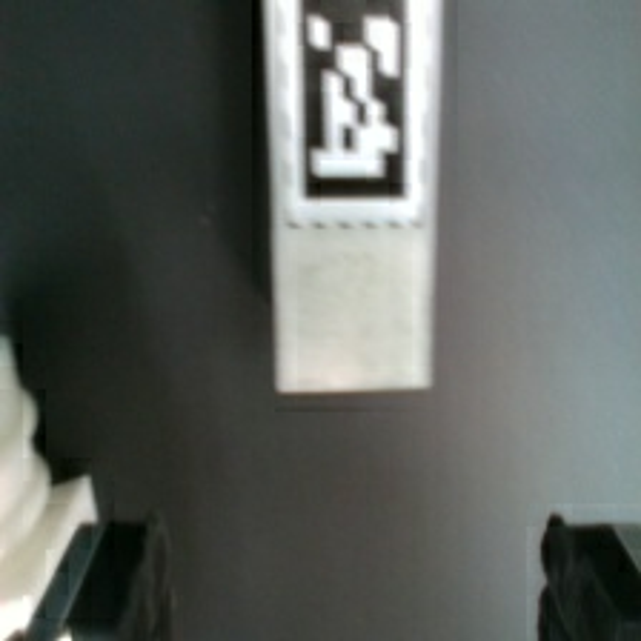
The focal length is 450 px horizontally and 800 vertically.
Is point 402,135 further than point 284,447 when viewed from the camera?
No

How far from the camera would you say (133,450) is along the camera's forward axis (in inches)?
4.69

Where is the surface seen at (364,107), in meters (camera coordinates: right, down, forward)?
(0.007, -0.021, 0.082)

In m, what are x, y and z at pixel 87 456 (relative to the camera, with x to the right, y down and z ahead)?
(-0.062, 0.021, 0.118)

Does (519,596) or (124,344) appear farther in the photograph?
(519,596)

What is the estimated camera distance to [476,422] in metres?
0.126

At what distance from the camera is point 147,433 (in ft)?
0.390

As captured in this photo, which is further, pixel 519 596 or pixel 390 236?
pixel 519 596

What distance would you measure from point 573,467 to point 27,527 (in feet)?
0.463

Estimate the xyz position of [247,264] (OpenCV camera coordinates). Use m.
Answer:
(-0.020, -0.007, 0.115)

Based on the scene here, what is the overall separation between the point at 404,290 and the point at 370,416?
0.134ft

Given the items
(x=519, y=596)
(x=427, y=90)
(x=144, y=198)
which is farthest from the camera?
(x=519, y=596)

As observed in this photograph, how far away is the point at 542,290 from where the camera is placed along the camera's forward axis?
0.122m

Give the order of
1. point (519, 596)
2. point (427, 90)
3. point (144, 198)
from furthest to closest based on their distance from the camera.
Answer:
1. point (519, 596)
2. point (144, 198)
3. point (427, 90)

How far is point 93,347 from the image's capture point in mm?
114

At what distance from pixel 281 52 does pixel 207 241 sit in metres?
0.043

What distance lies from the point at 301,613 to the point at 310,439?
0.030m

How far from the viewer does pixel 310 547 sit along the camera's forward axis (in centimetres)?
12.8

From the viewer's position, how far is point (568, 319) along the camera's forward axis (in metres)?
0.124

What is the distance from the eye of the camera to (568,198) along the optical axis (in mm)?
119

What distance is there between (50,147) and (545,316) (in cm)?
12.8

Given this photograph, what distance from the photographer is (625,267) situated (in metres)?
0.124

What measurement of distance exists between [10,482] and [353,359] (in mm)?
75
